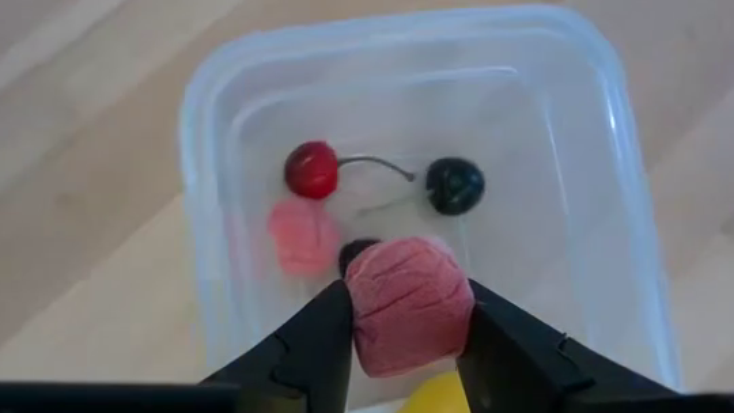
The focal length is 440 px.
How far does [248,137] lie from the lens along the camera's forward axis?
0.20m

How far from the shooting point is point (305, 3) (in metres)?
0.21

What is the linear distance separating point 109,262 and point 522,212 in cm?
19.5

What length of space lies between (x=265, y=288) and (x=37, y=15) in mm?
161

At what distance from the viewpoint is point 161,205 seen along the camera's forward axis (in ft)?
0.64

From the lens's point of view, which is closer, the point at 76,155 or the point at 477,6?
the point at 76,155

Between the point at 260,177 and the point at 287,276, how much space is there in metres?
0.05

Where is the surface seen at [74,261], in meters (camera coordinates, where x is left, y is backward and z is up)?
(0.130, -0.188, -0.024)

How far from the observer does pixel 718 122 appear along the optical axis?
0.24 m

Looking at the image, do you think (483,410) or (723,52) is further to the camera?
(723,52)

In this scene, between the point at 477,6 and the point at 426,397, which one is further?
the point at 477,6

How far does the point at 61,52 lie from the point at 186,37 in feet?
0.18

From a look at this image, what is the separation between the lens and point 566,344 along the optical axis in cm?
7.1

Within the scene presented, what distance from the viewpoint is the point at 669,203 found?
231mm

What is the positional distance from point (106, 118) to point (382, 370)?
176 millimetres

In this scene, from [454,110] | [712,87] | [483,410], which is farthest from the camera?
[712,87]

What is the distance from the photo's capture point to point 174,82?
0.660ft

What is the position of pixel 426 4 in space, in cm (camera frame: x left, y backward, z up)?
(-2.9, -22.2, 10.0)

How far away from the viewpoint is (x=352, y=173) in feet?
0.68

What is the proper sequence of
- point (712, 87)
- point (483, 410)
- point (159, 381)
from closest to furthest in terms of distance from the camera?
point (483, 410) < point (159, 381) < point (712, 87)

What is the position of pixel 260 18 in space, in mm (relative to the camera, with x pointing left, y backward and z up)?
(51, -210, 89)

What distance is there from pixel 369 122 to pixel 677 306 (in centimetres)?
18.2

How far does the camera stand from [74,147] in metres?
0.19
